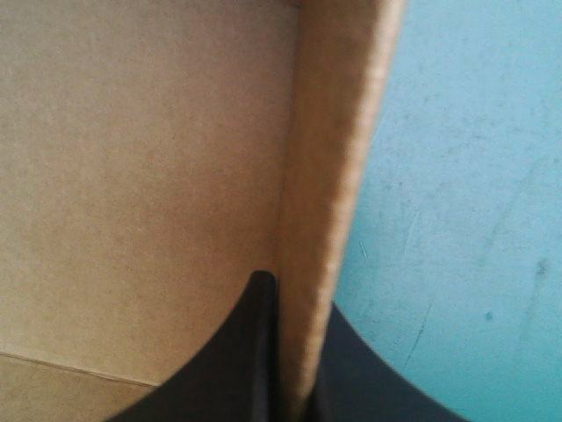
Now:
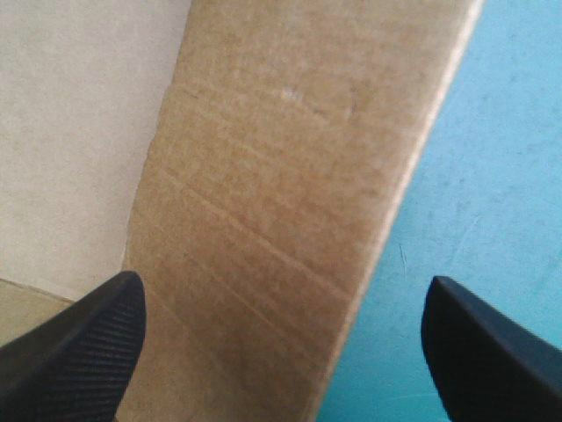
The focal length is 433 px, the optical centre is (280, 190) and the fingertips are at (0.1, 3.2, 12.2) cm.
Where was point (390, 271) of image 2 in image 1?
[355, 266]
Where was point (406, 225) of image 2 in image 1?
[362, 225]
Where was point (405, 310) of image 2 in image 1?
[372, 298]
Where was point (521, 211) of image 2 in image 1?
[453, 202]
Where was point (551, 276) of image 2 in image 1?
[489, 254]
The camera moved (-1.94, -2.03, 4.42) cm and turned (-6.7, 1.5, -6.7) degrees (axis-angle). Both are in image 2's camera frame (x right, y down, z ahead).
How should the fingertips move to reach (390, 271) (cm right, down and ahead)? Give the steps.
Same point in image 1: (355, 266)
Lens distortion: small
Corrected for the turn = (355, 266) rotated by (6.7, -1.5, 6.7) degrees = (336, 222)
Parallax in x = 336 - 390 = -54 px
Pixels from centre = 336 - 280 = 56 px
Depth = (focal length * move right - pixels from centre * move ahead) / parallax = (433 * (-1.94) - 56 * 4.42) / (-54) = (-840.02 - 247.52) / (-54) = -1087.54 / (-54) = 20.1 cm
Right of the camera = (x - centre x) * depth / focal length = (390 - 280) * 20.1 / 433 = 5.1 cm
Down from the camera = (y - centre y) * depth / focal length = (271 - 190) * 20.1 / 433 = 3.8 cm
Offset = (right, down, depth) - fingertips = (5.1, 3.8, 20.1) - (0.1, 3.2, 12.2) = (5.0, 0.6, 7.9) cm
Would the fingertips close on that exact spot? no
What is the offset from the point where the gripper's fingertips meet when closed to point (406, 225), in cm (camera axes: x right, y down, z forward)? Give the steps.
Same point in image 1: (362, 225)
Lens distortion: small
Corrected for the turn = (362, 225) rotated by (6.7, -1.5, 6.7) degrees = (348, 183)
Parallax in x = 348 - 406 = -58 px
Pixels from centre = 348 - 280 = 68 px
Depth = (focal length * move right - pixels from centre * move ahead) / parallax = (433 * (-1.94) - 68 * 4.42) / (-58) = (-840.02 - 300.56) / (-58) = -1140.58 / (-58) = 19.7 cm
Right of the camera = (x - centre x) * depth / focal length = (406 - 280) * 19.7 / 433 = 5.7 cm
Down from the camera = (y - centre y) * depth / focal length = (225 - 190) * 19.7 / 433 = 1.6 cm
Offset = (right, down, depth) - fingertips = (5.7, 1.6, 19.7) - (0.1, 3.2, 12.2) = (5.6, -1.6, 7.5) cm
Would the fingertips close on that exact spot? no
